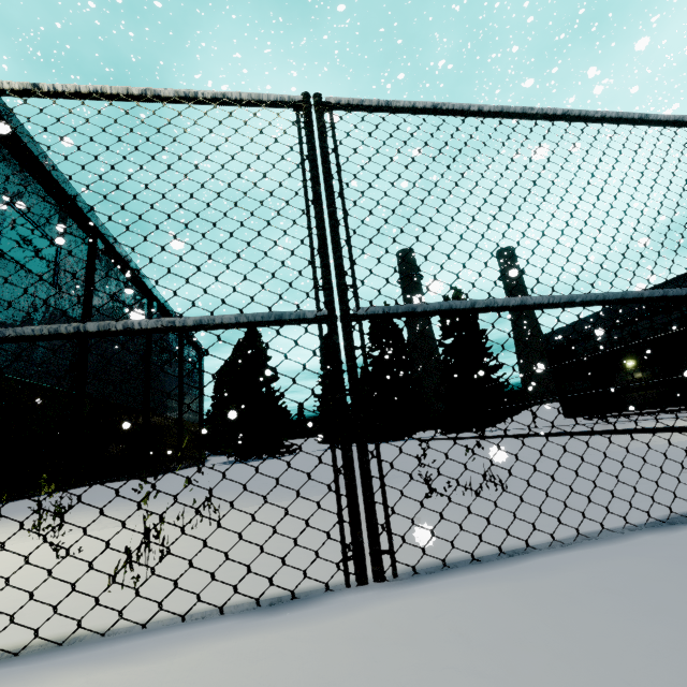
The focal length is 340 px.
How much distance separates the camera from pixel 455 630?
1188 millimetres

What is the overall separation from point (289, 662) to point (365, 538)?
4.41ft

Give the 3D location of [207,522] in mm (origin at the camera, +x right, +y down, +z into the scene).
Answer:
(-1404, 1849, 3553)

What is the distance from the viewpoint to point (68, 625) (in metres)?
1.59

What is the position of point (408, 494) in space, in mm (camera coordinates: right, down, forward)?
(710, 1649, 3756)

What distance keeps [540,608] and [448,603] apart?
327 millimetres

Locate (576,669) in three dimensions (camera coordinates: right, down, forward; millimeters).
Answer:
(641, 894, 942)

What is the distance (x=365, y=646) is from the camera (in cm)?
115

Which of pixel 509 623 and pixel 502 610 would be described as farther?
pixel 502 610

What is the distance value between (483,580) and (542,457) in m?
6.31

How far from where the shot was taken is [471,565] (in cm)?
169

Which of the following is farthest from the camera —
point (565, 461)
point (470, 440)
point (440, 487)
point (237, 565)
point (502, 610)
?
point (470, 440)

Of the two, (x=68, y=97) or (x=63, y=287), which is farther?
(x=63, y=287)

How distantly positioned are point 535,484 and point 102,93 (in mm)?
4710

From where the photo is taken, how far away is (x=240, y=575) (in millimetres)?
1929

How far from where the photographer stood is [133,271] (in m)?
26.5

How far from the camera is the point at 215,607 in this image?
150cm

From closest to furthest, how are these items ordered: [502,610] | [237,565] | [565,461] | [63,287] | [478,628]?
[478,628] → [502,610] → [237,565] → [565,461] → [63,287]

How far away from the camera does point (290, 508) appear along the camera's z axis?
3.83m

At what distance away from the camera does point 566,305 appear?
2.24m

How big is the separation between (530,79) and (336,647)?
28.4 ft

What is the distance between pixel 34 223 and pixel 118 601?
22.1 metres

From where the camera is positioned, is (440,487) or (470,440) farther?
(470,440)
